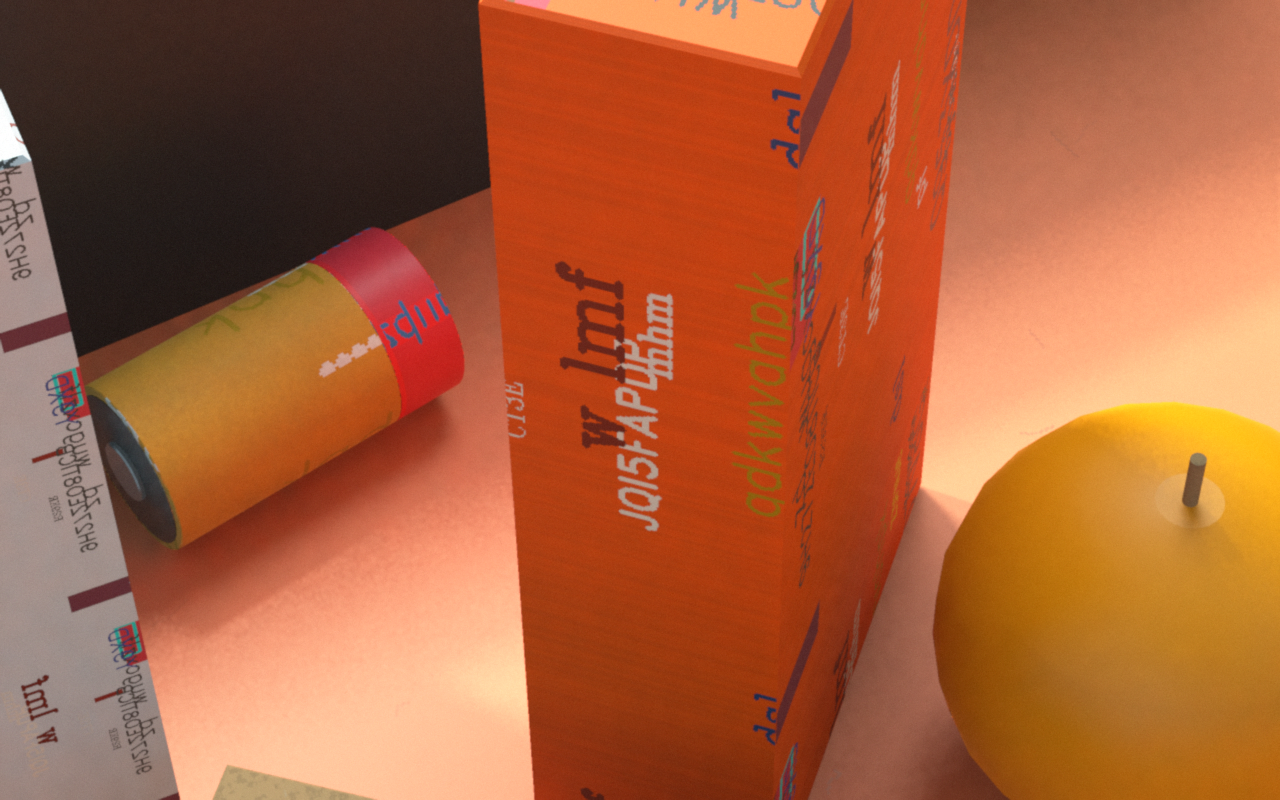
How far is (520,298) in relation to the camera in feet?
1.336

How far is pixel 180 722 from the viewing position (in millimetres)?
531

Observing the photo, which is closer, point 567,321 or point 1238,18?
point 567,321

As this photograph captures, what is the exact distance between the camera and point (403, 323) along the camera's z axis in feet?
1.804

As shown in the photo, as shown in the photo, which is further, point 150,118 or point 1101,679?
point 150,118

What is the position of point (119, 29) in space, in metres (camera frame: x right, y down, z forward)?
(-0.089, -0.063, 0.531)

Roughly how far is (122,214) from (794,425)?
0.627ft

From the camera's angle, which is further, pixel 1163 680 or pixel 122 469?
pixel 122 469

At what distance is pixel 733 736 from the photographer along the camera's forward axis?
469 mm

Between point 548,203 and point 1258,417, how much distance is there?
221 millimetres

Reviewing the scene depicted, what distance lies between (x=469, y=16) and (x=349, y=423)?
3.19 inches

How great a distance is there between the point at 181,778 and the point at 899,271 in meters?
0.152

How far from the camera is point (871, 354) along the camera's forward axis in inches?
18.29

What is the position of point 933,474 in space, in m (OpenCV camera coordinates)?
(0.053, 0.013, 0.563)

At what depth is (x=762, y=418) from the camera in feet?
1.343

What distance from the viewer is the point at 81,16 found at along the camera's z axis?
52.5 cm

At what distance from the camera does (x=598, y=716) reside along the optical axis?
1.568 ft

